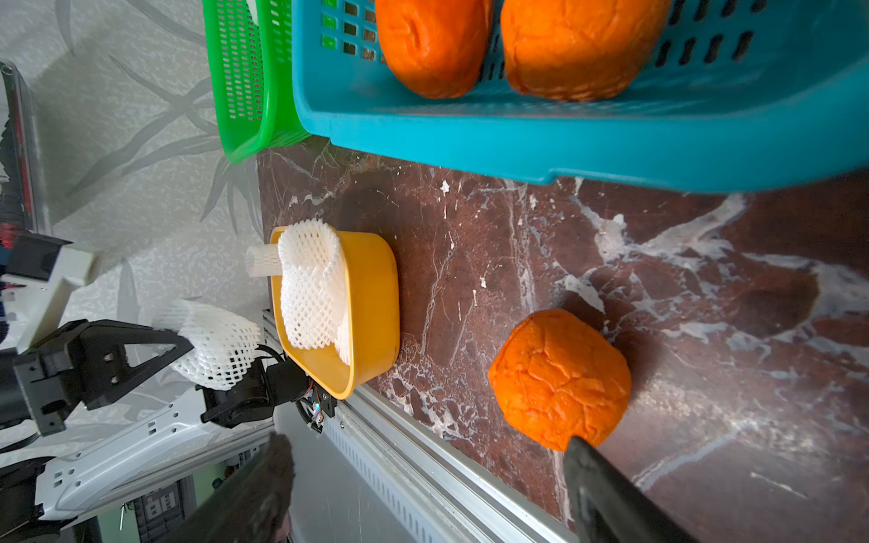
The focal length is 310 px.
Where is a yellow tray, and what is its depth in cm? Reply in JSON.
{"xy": [369, 259], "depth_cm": 28.6}
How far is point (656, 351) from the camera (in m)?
0.157
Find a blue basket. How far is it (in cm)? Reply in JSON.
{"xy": [743, 110], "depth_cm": 5.7}
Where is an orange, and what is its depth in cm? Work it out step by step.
Location: (559, 376)
Endpoints: (526, 435), (595, 331)
Size in the image = √((595 − 526)² + (435 − 331)²) = 125 px
Physical size ≈ 6.1 cm
Depth = focal length × physical size ÷ size in the image = 310 × 6.1 ÷ 125 = 15.1 cm
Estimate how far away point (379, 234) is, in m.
0.337
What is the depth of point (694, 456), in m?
0.149
